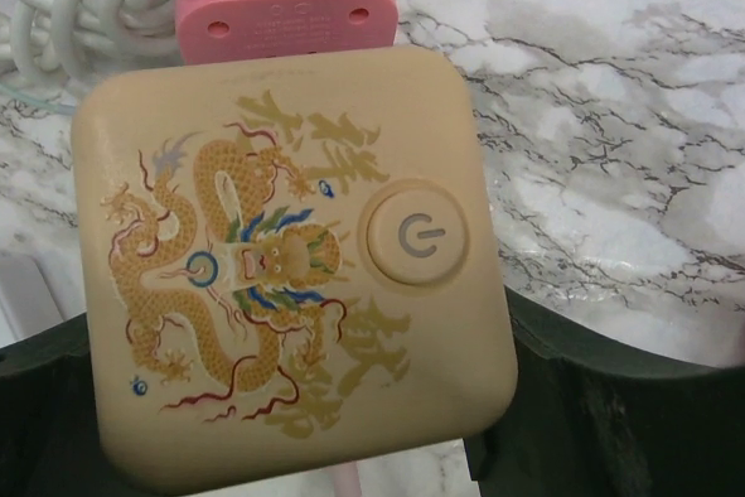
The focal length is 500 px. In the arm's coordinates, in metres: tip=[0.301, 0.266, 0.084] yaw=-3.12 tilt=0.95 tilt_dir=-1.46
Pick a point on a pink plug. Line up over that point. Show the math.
Pink plug: at (233, 20)
Spot straight below the gripper: (324, 266)
Offset right in the image ≈ -0.021 m
Offset up in the image ≈ 0.066 m
Image right, in the arm's axes = (cos(yaw), sin(yaw)) = (cos(-3.12), sin(-3.12)) = (-1.000, -0.022)
Image up, in the arm's axes = (-sin(yaw), cos(yaw)) = (0.022, -1.000)
Move = offset right × image right + offset up × image up = -0.021 × (-1.000, -0.022) + 0.066 × (0.022, -1.000) = (0.022, -0.066) m
Target = tip + move = (0.301, 0.266) + (0.022, -0.066) = (0.323, 0.200) m
Length of the move = √(0.022² + (-0.066)²) = 0.070 m
Lined up before the move (within 0.02 m)? 0.070 ≥ 0.02, so no
